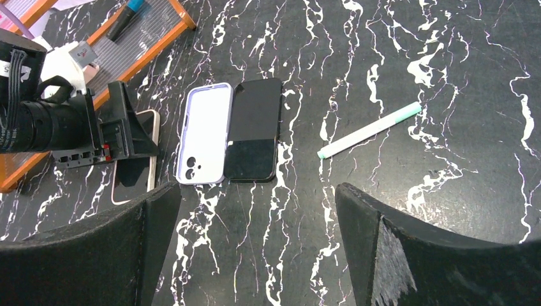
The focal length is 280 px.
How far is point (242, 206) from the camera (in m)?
0.35
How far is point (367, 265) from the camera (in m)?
0.10
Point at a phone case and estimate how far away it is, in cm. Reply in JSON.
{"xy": [205, 125], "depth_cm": 40.8}
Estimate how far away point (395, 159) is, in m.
0.30
